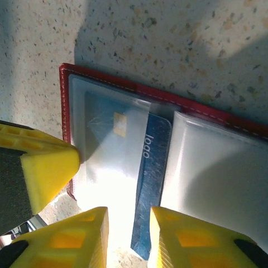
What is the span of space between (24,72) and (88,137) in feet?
0.327

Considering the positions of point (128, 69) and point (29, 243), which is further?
point (128, 69)

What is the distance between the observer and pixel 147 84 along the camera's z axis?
9.8 cm

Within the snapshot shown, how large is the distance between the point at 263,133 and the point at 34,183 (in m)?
0.101

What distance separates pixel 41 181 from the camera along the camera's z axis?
11.0 centimetres

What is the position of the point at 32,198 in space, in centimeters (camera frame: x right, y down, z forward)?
(-5.2, 3.3, 10.8)

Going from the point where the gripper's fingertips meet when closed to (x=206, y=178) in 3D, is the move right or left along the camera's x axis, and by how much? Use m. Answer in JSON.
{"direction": "right", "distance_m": 0.030}

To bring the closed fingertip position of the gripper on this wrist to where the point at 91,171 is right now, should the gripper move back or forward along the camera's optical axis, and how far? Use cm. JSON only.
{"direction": "forward", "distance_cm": 4.6}

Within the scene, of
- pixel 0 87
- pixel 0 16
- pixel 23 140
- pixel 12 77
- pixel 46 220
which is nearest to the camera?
pixel 23 140

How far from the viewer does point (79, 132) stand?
0.134 metres

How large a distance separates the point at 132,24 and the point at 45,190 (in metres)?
0.092

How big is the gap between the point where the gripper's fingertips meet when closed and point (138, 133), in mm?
37

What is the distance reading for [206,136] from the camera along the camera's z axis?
7.9 cm

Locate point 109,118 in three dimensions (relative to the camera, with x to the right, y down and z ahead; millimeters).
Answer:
(-13, -8, 112)

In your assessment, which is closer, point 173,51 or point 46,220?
point 173,51

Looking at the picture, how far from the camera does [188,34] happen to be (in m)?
0.079

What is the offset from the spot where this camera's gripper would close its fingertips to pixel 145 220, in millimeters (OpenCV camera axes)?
(8, 10, 22)

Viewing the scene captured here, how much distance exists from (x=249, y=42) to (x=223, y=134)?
0.030 metres

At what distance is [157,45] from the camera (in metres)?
0.089

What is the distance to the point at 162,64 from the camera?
0.090 meters

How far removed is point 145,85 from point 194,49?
27mm

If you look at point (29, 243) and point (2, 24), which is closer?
point (29, 243)

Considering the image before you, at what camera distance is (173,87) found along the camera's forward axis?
90 millimetres

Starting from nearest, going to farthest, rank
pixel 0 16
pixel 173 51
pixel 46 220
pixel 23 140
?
pixel 173 51 → pixel 23 140 → pixel 0 16 → pixel 46 220

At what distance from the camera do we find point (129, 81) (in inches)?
4.10

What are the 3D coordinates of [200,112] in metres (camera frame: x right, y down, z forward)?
(0.024, -0.008, 0.082)
